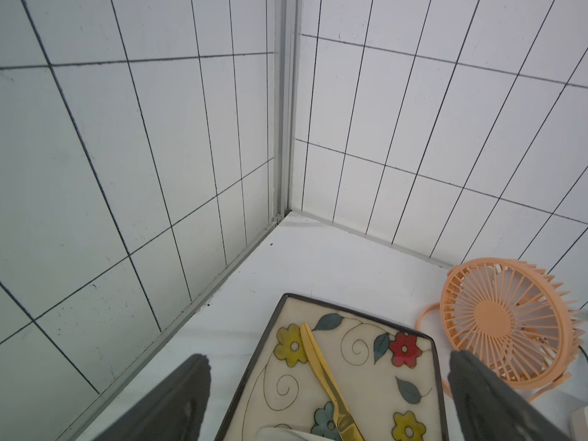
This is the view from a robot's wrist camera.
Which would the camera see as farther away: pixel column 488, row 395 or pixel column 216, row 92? Pixel column 216, row 92.
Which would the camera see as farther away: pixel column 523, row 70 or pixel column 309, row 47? Pixel column 309, row 47.
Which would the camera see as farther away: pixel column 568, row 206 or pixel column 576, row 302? Pixel column 576, row 302.
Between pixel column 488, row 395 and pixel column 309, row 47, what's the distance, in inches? About 18.1 in.
